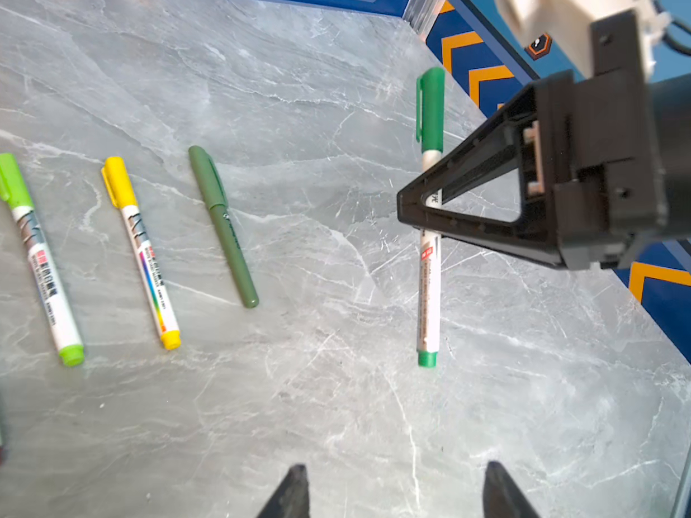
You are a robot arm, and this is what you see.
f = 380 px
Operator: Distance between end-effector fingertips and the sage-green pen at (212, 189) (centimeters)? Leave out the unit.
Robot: 26.8
